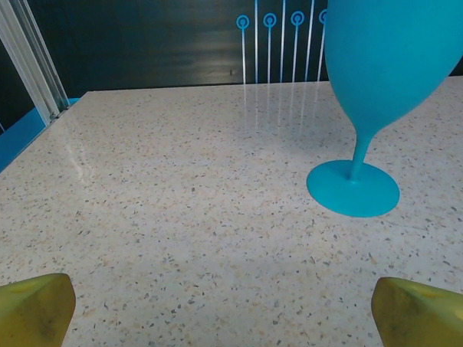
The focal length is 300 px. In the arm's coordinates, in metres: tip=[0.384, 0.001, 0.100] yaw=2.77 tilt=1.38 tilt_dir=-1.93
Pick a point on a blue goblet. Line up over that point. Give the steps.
Blue goblet: at (371, 69)
Going straight down, the gripper lands: below the image
Gap right in the image: about 0.086 m
Gap up in the image: about 0.119 m
Image right, in the arm's axes = (cos(yaw), sin(yaw)) = (cos(2.77), sin(2.77)) = (-0.932, 0.363)
Image up, in the arm's axes = (-sin(yaw), cos(yaw)) = (-0.363, -0.932)
Move = gap right * image right + gap up * image up = 0.086 * (-0.932, 0.363) + 0.119 * (-0.363, -0.932) = (-0.123, -0.080) m
New position = tip + move = (0.384, 0.001) + (-0.123, -0.080) = (0.261, -0.079) m
Distance to move = sqrt((-0.123)^2 + (-0.080)^2) = 0.147 m
Lined up already (within 0.02 m)? 0.147 >= 0.02, so no
